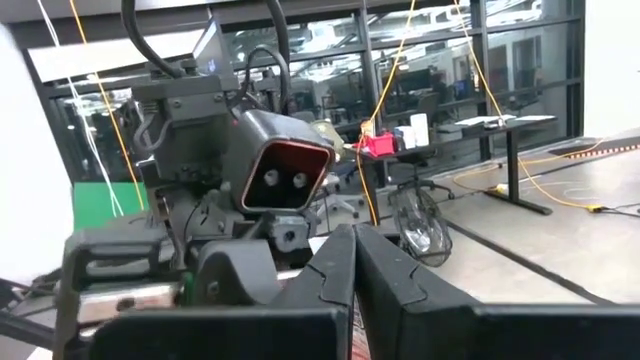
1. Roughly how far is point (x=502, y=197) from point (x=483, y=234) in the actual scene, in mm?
~890 millimetres
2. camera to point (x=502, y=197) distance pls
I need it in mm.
Depth: 3305 millimetres.
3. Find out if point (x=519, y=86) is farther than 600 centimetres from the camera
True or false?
False
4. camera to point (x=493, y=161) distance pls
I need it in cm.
It's about 447.9 centimetres away.
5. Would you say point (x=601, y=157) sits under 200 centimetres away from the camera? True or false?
False
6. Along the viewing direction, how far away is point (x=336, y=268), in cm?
Close to 7.2 centimetres.
